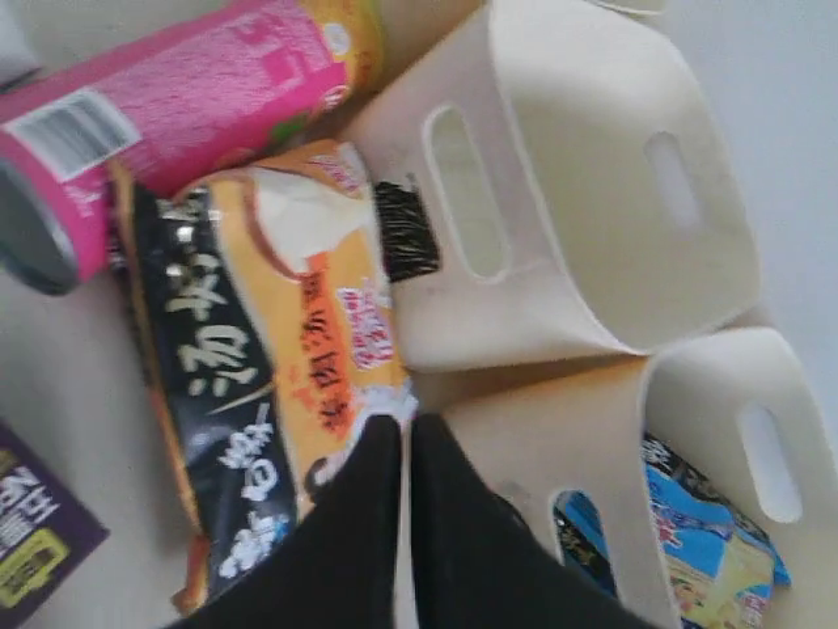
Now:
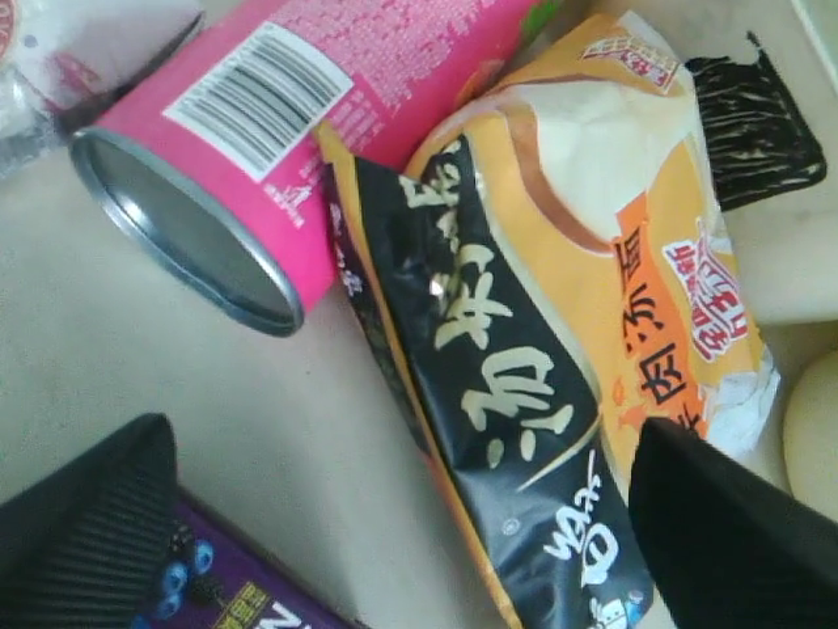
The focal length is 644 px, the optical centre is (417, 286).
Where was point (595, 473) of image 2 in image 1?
[267, 421]
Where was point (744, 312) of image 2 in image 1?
[391, 347]
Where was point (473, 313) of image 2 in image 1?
[198, 297]
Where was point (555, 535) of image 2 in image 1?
[227, 450]
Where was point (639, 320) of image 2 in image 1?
[315, 331]
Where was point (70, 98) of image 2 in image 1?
out of view
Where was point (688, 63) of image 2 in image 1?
[379, 184]
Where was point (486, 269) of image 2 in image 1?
[214, 272]
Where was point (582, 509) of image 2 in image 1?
[250, 438]
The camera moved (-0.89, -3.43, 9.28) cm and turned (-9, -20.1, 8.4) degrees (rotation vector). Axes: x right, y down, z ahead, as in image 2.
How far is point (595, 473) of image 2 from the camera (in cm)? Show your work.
Match in image 1: (267, 421)
Lens distortion: small
With the camera's turn undone = (267, 421) rotated by (9, 20.1, -8.4) degrees = (510, 319)
Shift in y = 319 - 473 = -154 px
Pixels from centre = 319 - 286 = 33 px
Depth = (focal length × move down - pixels from centre × move ahead) / shift = (644 × (-3.43) - 33 × 9.28) / (-154) = (-2208.92 - 306.24) / (-154) = -2515.16 / (-154) = 16.3 cm
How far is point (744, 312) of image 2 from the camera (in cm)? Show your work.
Match in image 1: (391, 347)
Lens distortion: small
With the camera's turn undone = (391, 347) rotated by (9, 20.1, -8.4) degrees = (625, 231)
Shift in x = 625 - 744 = -119 px
Pixels from centre = 625 - 417 = 208 px
Depth = (focal length × move right - pixels from centre × move ahead) / shift = (644 × (-0.89) - 208 × 9.28) / (-119) = (-573.16 - 1930.24) / (-119) = -2503.4 / (-119) = 21.0 cm
